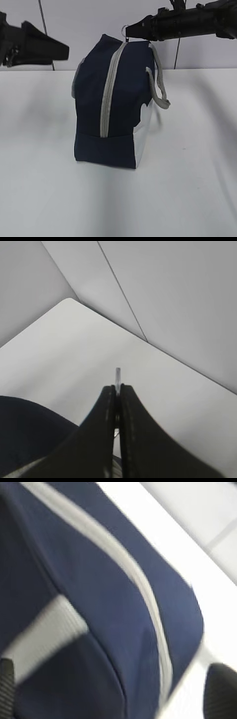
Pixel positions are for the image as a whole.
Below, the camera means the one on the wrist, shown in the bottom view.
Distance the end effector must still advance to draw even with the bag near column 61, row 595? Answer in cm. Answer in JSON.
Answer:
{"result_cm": 5.4}
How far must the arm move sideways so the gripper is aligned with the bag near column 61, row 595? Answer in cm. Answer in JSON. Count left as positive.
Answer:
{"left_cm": 2.5}
